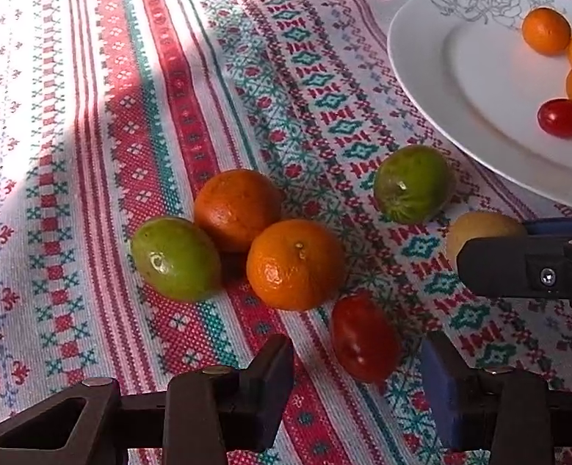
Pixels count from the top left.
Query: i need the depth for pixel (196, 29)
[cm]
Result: 29.0 centimeters.
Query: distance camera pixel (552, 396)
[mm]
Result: 88 millimeters.
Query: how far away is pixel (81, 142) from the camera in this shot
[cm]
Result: 23.4 centimeters.
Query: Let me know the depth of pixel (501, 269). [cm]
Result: 15.7 centimeters.
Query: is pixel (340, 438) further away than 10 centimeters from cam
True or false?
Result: True.
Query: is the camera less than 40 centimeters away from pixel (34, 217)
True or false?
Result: True.
